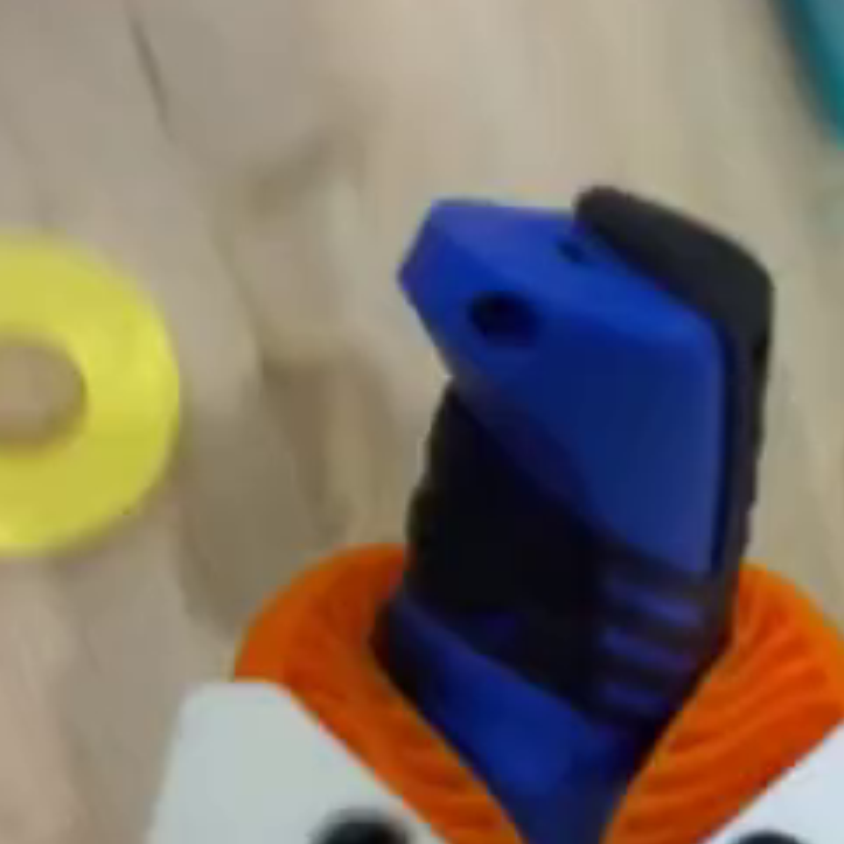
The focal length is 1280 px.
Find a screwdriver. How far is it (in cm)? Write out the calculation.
Location: (569, 548)
Edge pixels: (406, 571), (738, 600)
Apparent size = sqrt((738 - 406)^2 + (600 - 571)^2) = 333 px
Real size ≈ 4.1 cm
Distance from the camera = focal length * real size / apparent size = 1280 * 4.1 / 333 = 15.8 cm
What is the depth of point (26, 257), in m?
0.349
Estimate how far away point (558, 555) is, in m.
0.153
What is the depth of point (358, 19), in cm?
39.7
